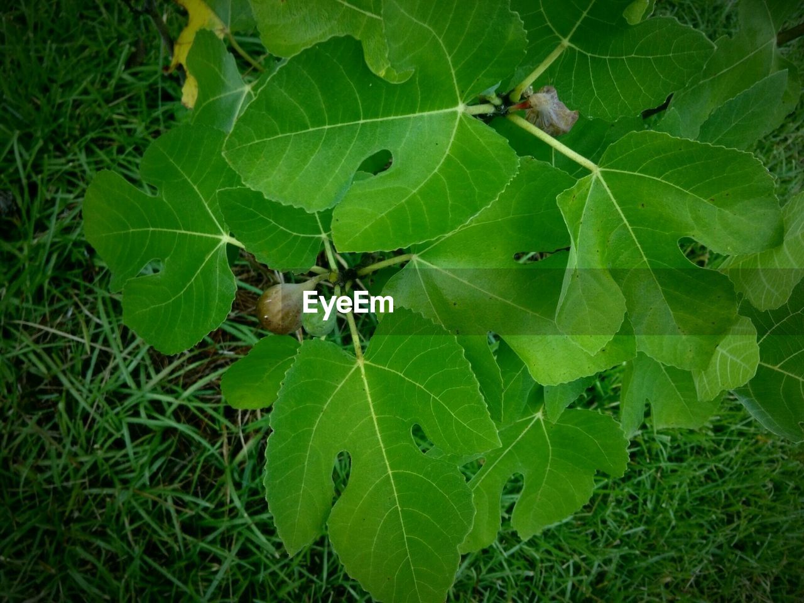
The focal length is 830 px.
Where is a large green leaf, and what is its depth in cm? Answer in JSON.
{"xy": [505, 281], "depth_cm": 60.9}
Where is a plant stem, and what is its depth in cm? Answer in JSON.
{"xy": [553, 142], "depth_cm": 53.3}
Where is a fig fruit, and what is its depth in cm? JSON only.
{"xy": [282, 306], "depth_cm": 63.8}
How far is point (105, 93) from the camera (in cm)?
94.1
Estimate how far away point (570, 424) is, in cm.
70.1
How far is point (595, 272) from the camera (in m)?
0.546
